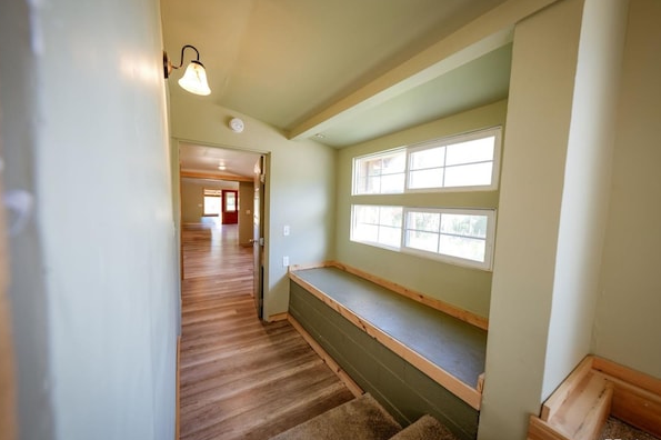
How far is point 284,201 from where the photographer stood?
8.69 feet

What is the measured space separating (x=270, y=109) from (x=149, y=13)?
5.24ft

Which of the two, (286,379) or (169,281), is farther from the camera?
(286,379)

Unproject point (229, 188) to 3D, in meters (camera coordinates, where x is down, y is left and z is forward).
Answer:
(-1.38, 4.39, 10.01)

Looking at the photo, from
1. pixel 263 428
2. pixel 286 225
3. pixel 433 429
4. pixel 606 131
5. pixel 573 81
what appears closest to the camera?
pixel 573 81

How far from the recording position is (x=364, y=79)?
5.14 feet

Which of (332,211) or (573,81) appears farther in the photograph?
(332,211)

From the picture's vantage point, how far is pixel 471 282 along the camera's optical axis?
1787 millimetres

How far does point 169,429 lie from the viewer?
3.61 ft

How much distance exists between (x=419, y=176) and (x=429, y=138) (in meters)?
0.33

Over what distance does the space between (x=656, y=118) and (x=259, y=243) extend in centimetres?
290

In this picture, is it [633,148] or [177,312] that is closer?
[633,148]

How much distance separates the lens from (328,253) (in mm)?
3082

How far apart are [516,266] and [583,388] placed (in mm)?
675

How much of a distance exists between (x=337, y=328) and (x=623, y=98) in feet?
7.06

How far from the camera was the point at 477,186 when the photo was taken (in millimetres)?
1771

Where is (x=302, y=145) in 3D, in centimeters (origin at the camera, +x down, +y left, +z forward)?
(-87, 33, 270)

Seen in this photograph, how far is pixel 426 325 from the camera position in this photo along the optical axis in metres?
1.72

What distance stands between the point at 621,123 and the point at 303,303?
2529 mm

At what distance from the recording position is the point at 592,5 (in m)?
0.84

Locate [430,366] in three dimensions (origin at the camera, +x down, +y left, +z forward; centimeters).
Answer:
(79, -54, 132)

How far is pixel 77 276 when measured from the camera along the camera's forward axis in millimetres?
230

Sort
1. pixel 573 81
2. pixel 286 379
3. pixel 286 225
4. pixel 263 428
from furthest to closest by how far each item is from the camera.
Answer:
pixel 286 225, pixel 286 379, pixel 263 428, pixel 573 81
